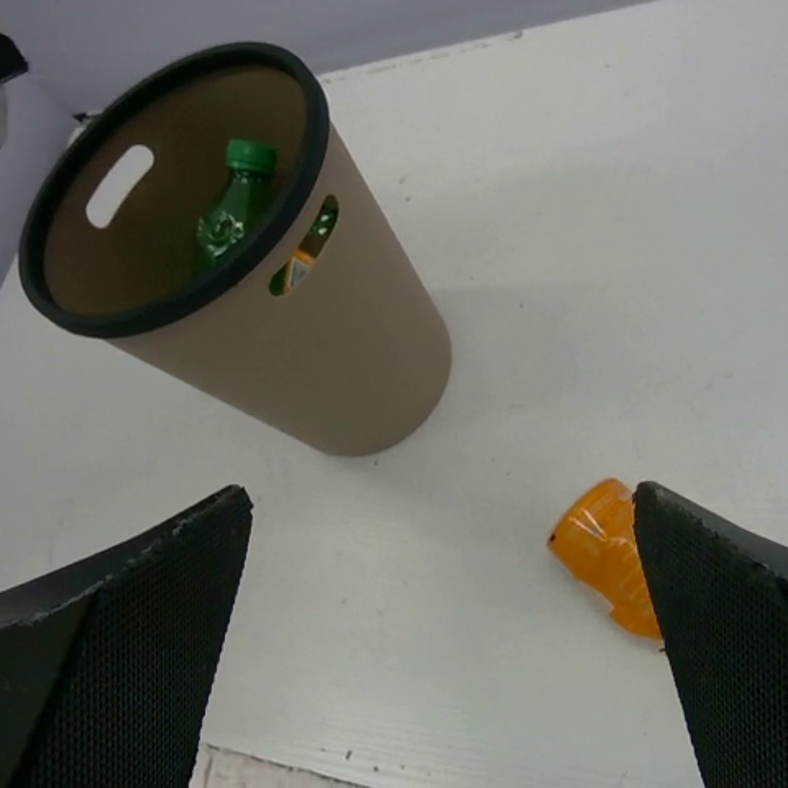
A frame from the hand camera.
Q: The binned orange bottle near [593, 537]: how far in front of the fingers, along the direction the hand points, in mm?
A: About 100 mm along the axis.
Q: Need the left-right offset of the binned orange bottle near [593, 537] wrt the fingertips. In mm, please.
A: Something like 86 mm to the right.
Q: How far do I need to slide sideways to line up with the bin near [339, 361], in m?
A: Maybe 0.066 m to the left.
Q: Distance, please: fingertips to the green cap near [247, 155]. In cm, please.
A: The fingertips are 33.0 cm from the green cap near [247, 155].
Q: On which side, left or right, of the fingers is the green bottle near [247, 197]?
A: Left, judging by the image.
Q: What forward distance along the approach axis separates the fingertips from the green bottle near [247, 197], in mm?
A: Approximately 275 mm.
